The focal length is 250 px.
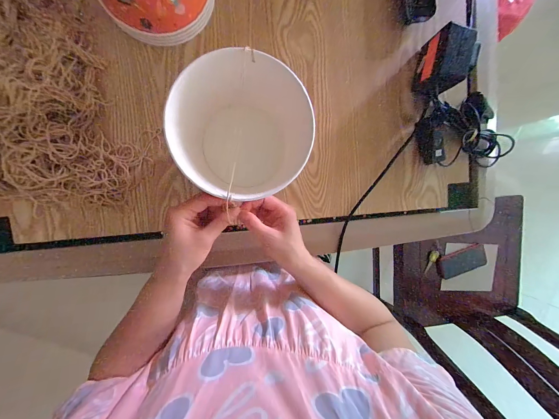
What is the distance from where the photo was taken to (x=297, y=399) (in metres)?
0.241

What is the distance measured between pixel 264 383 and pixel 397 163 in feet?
1.252

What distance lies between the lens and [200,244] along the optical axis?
0.956ft

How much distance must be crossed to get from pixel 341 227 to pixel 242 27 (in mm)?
364

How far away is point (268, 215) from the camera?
367mm

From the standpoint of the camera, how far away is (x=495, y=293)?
81.8 centimetres

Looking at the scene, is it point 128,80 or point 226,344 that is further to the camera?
point 128,80

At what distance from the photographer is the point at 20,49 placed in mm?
323

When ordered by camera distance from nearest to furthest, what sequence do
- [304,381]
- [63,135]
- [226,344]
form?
[304,381] < [226,344] < [63,135]

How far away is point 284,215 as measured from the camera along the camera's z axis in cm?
32.9

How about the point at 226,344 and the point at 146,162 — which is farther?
the point at 146,162

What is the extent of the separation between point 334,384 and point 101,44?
53.7cm

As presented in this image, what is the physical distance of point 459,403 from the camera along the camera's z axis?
24.1 centimetres

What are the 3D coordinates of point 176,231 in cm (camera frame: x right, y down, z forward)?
(-11.7, 2.5, 28.7)

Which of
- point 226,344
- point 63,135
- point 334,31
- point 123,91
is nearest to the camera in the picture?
point 226,344

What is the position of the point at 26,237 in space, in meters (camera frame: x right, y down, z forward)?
(-0.378, 0.042, 0.376)

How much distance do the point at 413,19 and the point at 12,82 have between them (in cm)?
59.1

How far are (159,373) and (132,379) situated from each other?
0.034m

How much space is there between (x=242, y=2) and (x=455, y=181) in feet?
1.550

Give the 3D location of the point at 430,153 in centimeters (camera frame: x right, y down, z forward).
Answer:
(25.9, -9.6, 43.0)

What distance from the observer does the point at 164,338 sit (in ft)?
1.097

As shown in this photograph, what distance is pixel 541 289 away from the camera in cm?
60.6

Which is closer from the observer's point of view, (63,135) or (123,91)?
(63,135)
